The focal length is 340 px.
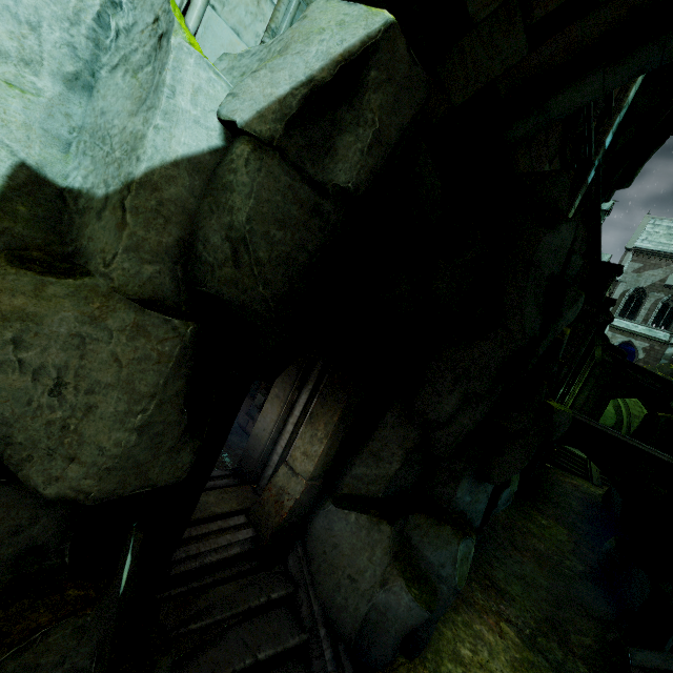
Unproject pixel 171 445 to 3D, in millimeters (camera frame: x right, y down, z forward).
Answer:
(-1375, 910, 2812)

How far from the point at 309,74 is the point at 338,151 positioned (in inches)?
19.3

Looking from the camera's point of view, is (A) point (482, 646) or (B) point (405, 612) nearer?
(B) point (405, 612)

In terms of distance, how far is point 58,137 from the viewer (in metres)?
2.22

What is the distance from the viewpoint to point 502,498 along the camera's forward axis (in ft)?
28.6

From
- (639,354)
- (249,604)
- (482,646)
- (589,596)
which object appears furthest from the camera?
(639,354)

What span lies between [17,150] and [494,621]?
37.6 feet

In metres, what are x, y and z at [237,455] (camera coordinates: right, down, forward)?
(-2.38, 2.85, 8.05)

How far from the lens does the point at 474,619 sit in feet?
25.5

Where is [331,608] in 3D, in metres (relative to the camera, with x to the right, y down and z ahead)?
(-0.08, 4.72, 5.85)

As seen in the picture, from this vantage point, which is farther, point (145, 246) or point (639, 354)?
point (639, 354)

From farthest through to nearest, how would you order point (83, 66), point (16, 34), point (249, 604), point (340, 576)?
point (340, 576)
point (249, 604)
point (83, 66)
point (16, 34)

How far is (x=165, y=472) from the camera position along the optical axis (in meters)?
2.90

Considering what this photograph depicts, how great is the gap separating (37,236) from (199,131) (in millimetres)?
1269

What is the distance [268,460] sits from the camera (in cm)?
711

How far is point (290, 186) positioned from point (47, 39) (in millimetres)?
1653

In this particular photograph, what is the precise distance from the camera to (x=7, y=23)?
194 centimetres

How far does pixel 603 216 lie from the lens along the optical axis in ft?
97.3

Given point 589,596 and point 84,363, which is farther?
point 589,596

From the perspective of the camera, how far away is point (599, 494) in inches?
755

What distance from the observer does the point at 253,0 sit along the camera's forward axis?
2555 mm

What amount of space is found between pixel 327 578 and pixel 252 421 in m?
4.06

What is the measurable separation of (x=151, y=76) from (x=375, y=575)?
7121 mm
